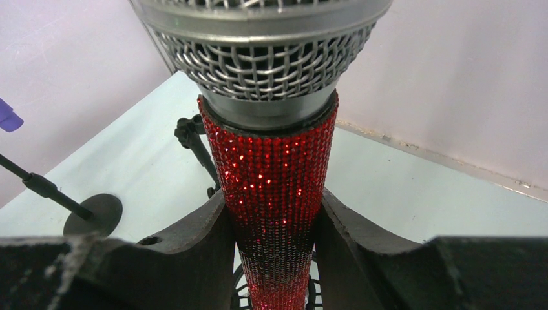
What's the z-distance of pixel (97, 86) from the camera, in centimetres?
72.6 cm.
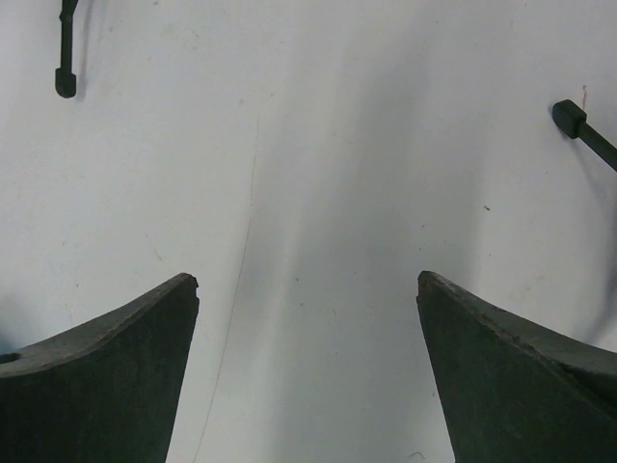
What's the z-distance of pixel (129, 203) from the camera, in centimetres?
31.5 cm.
